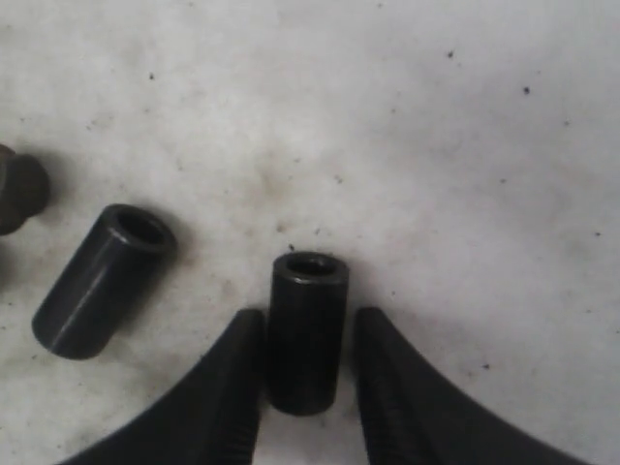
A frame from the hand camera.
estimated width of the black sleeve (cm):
1.7
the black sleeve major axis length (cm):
3.8
